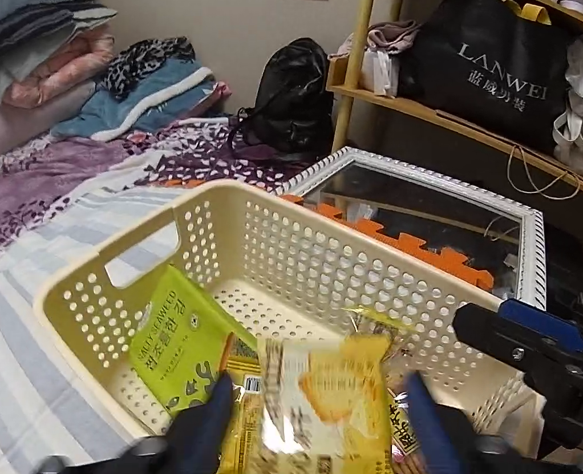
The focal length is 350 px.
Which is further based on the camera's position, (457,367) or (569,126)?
(569,126)

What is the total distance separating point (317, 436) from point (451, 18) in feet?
2.386

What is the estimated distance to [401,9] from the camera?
0.743 meters

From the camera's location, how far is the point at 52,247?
42.9 cm

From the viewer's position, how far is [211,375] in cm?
20.2

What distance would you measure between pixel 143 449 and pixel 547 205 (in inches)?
38.49

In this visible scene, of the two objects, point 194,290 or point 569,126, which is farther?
point 569,126

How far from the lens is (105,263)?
0.223 metres

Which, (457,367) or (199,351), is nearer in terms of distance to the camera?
(199,351)

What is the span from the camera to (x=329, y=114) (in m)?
0.884

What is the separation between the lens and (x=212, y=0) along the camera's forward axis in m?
1.025

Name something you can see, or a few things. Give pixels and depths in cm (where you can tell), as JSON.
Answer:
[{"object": "green seaweed pack", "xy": [173, 338], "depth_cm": 22.8}, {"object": "black bag", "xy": [493, 59], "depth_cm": 50.8}, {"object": "cream perforated basket", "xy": [139, 235], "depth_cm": 24.5}, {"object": "yellow biscuit pack", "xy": [327, 429], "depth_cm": 12.7}, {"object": "white-framed mirror", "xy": [533, 235]}]

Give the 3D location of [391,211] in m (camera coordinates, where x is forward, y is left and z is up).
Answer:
(0.513, -0.149, 0.040)

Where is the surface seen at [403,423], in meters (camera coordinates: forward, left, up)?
(0.152, -0.056, -0.093)

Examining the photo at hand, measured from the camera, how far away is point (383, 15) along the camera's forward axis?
777 mm

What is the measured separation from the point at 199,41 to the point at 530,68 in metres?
1.091

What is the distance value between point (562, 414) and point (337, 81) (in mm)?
723

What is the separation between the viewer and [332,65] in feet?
2.180
